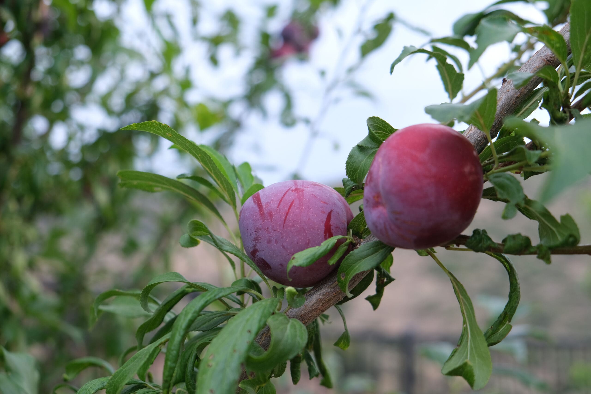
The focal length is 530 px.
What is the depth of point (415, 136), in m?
0.208
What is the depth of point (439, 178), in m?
0.200
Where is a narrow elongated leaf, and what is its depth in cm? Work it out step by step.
Pixel: (468, 344)
Endpoints: (442, 265), (475, 389)
Span in pixels = sqrt((475 - 442)^2 + (389 - 265)^2) = 128 px
Actual span: about 5.3 cm
Depth = focal length * actual span / span in pixels = 530 * 5.3 / 128 = 21.9 cm
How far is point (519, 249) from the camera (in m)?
0.199
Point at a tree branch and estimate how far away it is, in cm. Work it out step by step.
Pixel: (479, 142)
Endpoints: (243, 378), (568, 44)
Span in pixels = sqrt((568 - 243)^2 + (378 - 44)^2) = 466 px
Actual span: about 21.0 cm
Depth = focal length * actual span / span in pixels = 530 * 21.0 / 466 = 23.9 cm
